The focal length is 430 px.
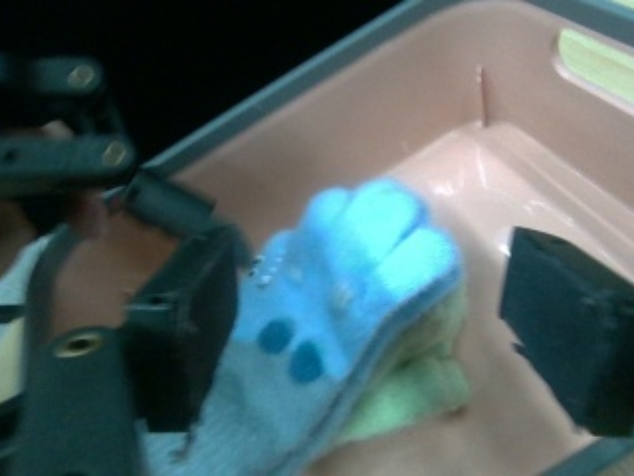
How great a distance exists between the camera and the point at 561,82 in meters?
0.196

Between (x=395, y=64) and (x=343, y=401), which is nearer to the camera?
(x=343, y=401)

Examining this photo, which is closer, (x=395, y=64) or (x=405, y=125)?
(x=395, y=64)

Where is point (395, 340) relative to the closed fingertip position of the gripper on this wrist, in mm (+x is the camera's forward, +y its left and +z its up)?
(32, -15, -28)

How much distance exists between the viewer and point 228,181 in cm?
23.1

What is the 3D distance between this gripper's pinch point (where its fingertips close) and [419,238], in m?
0.039

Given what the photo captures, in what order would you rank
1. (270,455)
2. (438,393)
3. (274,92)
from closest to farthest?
(270,455), (438,393), (274,92)

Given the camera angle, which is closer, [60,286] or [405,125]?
[60,286]

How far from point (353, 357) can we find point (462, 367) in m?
0.076

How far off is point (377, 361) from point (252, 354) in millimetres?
45

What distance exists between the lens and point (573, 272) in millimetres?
68

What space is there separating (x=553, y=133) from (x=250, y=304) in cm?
17.6

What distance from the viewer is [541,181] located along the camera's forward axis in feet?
0.735

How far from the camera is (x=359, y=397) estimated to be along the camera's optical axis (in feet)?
0.490

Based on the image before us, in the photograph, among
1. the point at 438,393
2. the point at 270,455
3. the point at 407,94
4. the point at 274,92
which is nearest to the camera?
the point at 270,455

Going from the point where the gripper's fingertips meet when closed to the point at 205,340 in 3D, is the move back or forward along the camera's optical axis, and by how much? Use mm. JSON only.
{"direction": "back", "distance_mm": 33}

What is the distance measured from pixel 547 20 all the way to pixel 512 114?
64 millimetres

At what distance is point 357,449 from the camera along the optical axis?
0.186 meters

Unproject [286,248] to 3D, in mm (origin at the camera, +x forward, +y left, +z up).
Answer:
(179, 13, -5)

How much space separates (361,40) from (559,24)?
0.288 feet

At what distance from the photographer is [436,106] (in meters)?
0.250

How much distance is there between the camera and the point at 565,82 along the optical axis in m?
0.194

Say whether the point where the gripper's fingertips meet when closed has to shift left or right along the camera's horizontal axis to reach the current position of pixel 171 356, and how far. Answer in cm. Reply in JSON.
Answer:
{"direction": "left", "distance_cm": 3.5}

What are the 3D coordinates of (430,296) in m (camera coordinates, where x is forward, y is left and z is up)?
(0.140, -0.037, -0.019)

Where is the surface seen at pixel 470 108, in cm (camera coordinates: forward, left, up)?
(25.6, -9.2, 7.8)

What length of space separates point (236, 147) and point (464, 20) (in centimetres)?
13.1

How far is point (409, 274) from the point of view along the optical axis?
0.139 metres
